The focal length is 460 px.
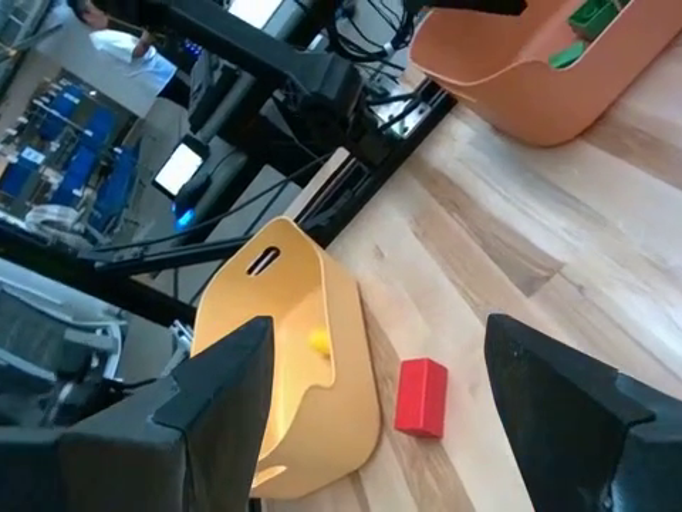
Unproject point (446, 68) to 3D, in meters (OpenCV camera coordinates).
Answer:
(0.115, -0.203, 0.502)

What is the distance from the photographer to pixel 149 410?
6.3cm

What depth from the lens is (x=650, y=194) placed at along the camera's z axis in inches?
13.91

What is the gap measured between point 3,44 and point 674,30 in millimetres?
5493

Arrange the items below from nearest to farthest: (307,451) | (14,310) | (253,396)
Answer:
(253,396)
(307,451)
(14,310)

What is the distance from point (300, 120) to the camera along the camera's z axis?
589 mm

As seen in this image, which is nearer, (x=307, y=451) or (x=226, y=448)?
(x=226, y=448)

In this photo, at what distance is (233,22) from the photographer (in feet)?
1.694

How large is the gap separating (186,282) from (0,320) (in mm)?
2369

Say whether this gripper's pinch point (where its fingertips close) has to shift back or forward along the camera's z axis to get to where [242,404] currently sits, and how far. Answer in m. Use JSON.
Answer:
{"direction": "back", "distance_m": 0.029}

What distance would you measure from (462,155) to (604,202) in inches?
7.55

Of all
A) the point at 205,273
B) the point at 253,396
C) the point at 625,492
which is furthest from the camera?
the point at 205,273

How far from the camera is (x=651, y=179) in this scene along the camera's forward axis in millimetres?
357

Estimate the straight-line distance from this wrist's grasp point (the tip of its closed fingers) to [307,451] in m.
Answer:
0.301

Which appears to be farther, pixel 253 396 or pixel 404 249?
pixel 404 249

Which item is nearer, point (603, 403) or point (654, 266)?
point (603, 403)

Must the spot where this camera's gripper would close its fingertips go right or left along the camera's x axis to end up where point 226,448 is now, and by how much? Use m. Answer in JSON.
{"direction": "left", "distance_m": 0.027}

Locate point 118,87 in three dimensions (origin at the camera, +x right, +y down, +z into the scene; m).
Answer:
(-2.294, -1.734, 4.680)

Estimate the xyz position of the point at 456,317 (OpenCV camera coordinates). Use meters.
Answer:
(0.109, 0.058, 0.435)

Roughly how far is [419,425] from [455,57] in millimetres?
387

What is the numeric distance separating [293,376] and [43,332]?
2.581 meters

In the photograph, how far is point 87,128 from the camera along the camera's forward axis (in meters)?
4.611

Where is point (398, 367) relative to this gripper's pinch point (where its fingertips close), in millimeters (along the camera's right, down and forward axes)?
(48, 92, 348)

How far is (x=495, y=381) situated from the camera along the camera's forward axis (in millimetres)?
100

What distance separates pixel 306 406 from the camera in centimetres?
36.1

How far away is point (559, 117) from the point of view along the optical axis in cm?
40.0

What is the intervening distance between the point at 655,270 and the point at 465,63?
0.307 metres
